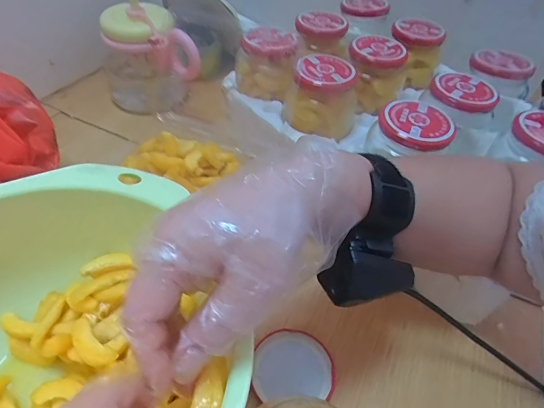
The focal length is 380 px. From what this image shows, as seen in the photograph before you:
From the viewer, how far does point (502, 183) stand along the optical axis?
0.29 metres

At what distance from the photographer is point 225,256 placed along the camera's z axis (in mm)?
174

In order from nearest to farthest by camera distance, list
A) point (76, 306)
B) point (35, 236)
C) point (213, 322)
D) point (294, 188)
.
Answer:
point (213, 322) < point (294, 188) < point (76, 306) < point (35, 236)

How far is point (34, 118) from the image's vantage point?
0.36 meters

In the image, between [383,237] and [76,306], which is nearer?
[383,237]

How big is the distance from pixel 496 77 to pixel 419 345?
12.63 inches

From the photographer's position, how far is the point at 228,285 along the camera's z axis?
17.5cm

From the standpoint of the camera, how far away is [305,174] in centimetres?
21.0

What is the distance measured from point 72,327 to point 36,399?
5.2 centimetres

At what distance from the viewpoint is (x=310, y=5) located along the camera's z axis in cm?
66.8

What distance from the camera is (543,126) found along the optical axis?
36.3 centimetres

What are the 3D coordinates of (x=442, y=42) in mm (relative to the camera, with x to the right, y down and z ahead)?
(226, -214, 505)

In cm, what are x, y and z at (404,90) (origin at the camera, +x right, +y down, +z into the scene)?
(16.8, -14.3, 48.1)

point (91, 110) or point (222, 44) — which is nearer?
point (91, 110)

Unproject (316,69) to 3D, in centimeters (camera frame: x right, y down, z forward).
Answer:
(4.9, -14.8, 41.8)

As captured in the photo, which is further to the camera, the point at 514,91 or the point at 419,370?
the point at 514,91

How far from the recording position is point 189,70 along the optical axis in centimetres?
50.6

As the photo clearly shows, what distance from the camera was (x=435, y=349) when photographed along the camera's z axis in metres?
0.34

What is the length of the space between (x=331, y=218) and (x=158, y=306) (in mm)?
99

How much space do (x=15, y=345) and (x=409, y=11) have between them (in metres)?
0.59

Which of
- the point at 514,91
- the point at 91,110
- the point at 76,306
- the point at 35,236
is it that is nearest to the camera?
the point at 76,306

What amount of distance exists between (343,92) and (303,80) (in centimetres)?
4.6

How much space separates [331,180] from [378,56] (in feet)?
0.98
